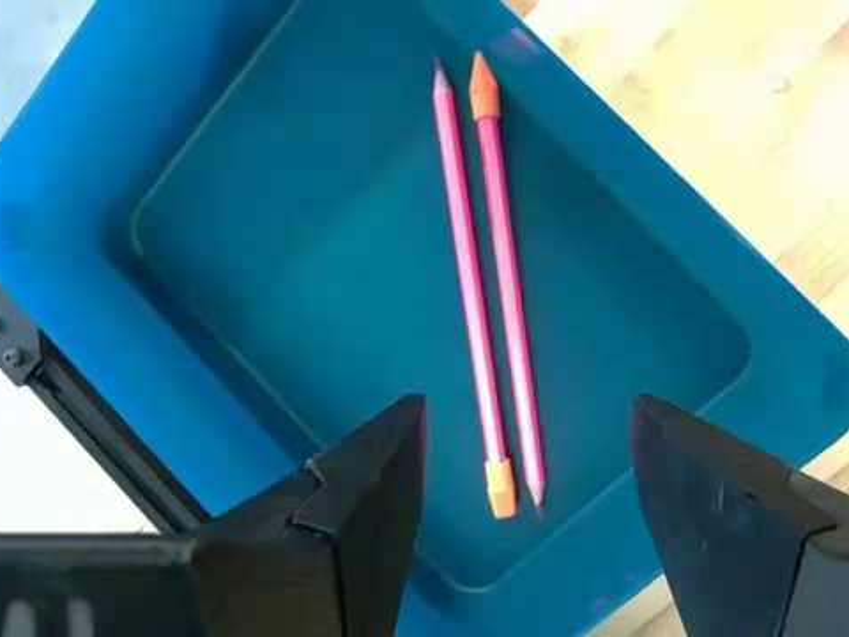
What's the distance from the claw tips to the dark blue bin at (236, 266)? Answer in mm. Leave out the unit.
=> 198
